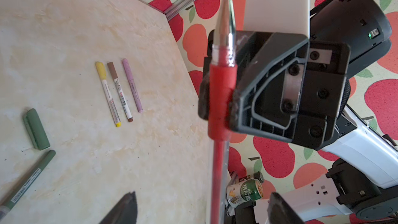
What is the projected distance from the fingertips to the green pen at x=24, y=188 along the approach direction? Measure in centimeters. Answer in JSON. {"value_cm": 11.4}
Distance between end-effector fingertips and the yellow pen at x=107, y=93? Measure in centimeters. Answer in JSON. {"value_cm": 39.4}
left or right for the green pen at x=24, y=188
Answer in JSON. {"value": "left"}
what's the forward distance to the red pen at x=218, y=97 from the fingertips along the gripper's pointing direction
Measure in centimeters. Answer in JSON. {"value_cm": 0.7}
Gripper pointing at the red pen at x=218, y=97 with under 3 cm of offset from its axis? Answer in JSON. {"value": false}
